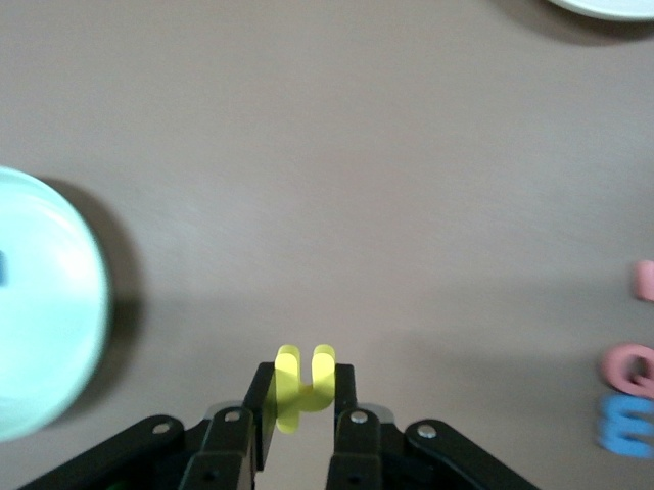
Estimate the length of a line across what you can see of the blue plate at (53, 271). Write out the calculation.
True size ~ 15.8 cm
Opposite edges: (55, 192), (55, 418)
Size in pixels = 418 - 192 = 226 px
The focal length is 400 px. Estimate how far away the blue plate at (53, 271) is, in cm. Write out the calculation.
Depth = focal length * true size / size in pixels = 400 * 15.8 / 226 = 28.0 cm
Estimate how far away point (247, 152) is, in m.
0.29
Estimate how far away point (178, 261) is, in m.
0.29
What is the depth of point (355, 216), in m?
0.28
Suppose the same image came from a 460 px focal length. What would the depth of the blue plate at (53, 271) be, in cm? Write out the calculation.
Depth = focal length * true size / size in pixels = 460 * 15.8 / 226 = 32.2 cm
